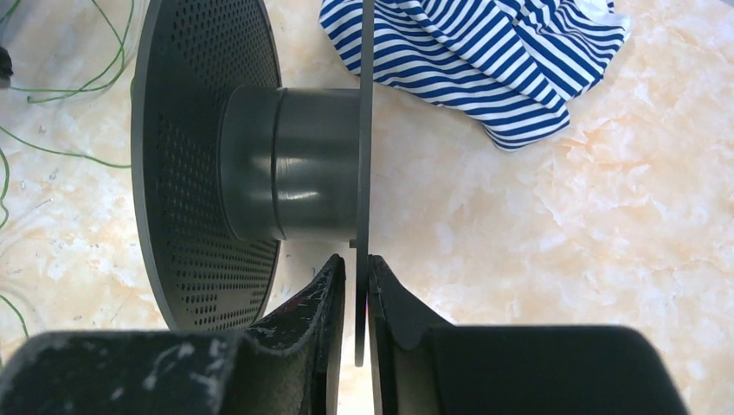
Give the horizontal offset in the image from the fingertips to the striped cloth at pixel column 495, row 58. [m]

right 0.095 m

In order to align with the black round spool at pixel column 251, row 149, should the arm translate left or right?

left

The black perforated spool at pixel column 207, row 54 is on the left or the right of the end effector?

left

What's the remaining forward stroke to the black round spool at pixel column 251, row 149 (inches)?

1.5 in

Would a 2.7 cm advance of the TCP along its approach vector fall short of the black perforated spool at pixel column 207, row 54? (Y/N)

Y

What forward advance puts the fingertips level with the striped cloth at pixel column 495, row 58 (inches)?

6.7 in

